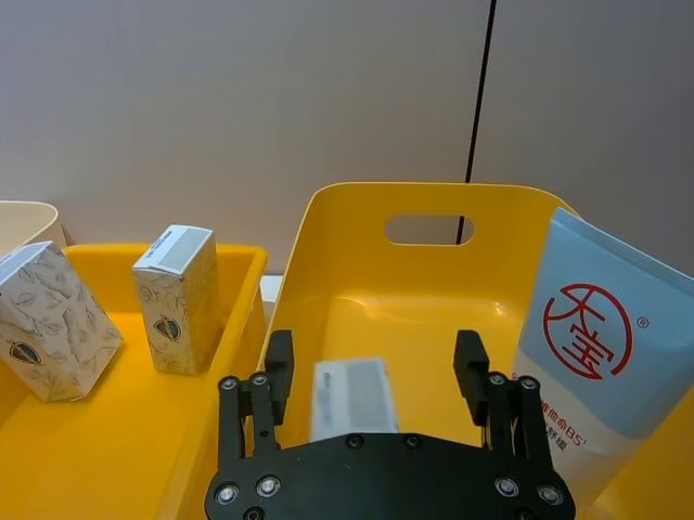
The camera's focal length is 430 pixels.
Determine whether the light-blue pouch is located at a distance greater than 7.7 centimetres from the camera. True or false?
true

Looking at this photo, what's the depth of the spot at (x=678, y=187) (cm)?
38.6 centimetres

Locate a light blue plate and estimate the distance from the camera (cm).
no light blue plate in this image

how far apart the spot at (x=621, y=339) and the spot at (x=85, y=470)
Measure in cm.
30.9 centimetres

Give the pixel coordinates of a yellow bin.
(x=324, y=249)

